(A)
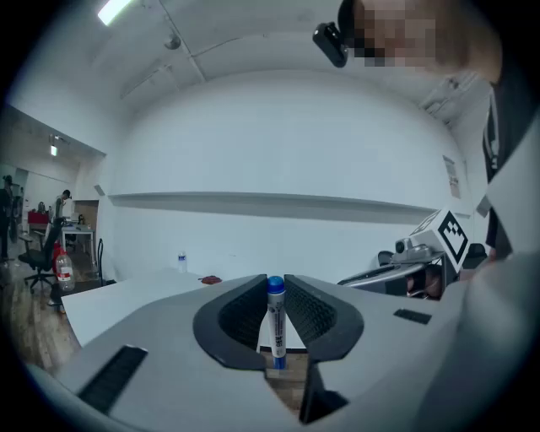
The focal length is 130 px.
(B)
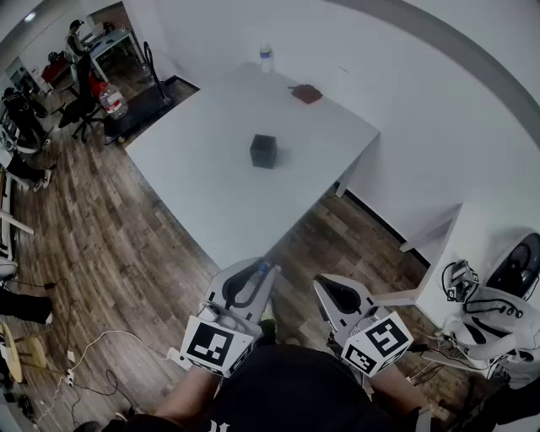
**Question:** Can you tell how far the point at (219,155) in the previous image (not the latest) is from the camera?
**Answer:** The point at (219,155) in the previous image (not the latest) is at a depth of 83.4 cm.

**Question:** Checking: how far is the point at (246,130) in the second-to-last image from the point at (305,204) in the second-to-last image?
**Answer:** A string stretched from the point at (246,130) in the second-to-last image to the point at (305,204) in the second-to-last image would measure 67.6 cm.

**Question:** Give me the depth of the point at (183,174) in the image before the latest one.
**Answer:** Measured from the camera, the point at (183,174) in the image before the latest one is 87.6 cm away.

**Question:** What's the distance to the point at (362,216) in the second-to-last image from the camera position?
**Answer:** Seen from the camera, the point at (362,216) in the second-to-last image lies at a depth of 86.8 cm.

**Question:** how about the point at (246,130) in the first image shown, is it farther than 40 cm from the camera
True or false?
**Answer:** True.

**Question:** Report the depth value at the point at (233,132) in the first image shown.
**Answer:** The range from the camera to the point at (233,132) in the first image shown is 81.1 cm.

